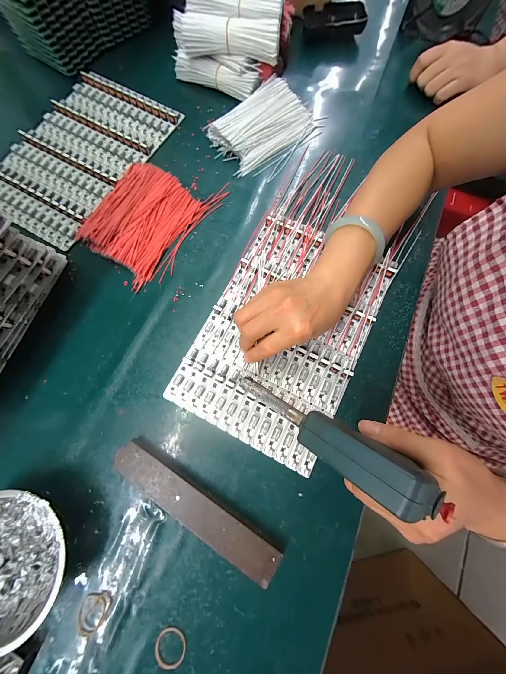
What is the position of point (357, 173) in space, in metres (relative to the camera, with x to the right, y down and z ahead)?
(0.161, -0.252, 0.355)

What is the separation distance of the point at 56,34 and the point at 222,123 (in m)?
0.329

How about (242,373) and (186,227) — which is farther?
(186,227)

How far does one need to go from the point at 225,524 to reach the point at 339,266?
11.60 inches

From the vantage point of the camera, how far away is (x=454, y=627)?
593 millimetres

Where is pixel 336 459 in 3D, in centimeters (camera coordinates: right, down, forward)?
(5.7, 8.4, 15.7)

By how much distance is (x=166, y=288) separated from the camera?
1.036ft

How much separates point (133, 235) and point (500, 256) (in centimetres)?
39.9

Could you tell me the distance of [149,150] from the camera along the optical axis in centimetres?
37.0

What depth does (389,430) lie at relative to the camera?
0.198 m

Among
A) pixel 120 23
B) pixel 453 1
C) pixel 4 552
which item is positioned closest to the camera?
pixel 4 552

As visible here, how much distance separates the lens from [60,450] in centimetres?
26.8

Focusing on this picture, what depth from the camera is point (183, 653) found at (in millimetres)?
224

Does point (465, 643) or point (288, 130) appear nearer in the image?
point (288, 130)

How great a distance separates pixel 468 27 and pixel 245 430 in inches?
28.94

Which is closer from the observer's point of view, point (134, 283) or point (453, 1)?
point (134, 283)

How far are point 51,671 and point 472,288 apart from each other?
1.774 feet

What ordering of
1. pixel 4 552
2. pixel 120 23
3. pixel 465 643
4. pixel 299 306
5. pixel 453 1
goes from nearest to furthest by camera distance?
pixel 299 306
pixel 4 552
pixel 453 1
pixel 120 23
pixel 465 643

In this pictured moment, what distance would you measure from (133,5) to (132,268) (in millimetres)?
515

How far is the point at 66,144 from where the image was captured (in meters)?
0.378

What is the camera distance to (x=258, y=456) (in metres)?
0.264

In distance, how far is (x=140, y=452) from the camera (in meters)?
0.255

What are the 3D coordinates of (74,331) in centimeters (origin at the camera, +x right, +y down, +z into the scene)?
(-23.4, -0.7, 30.1)
